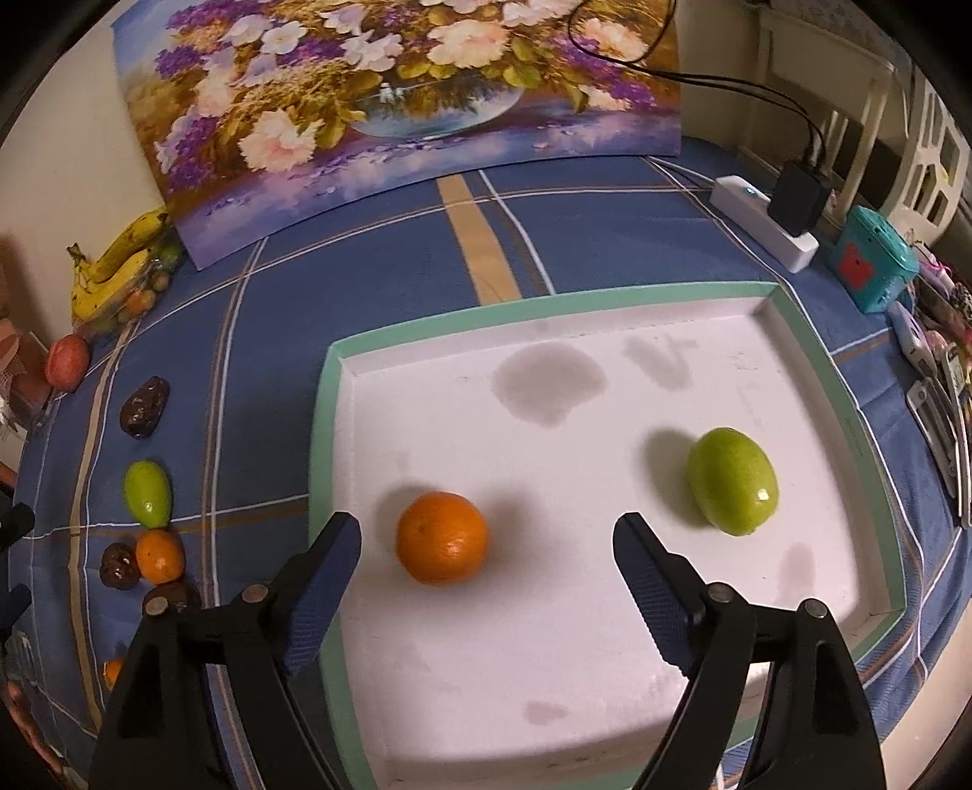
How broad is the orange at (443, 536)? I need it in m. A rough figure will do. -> For the orange at (443, 536), the width is 0.04 metres.
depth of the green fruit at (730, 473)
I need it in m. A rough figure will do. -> From the viewpoint of this photo, the green fruit at (730, 473) is 0.13 metres away.
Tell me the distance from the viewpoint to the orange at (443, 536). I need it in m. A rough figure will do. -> In camera coordinates, the orange at (443, 536) has a depth of 0.13 metres.
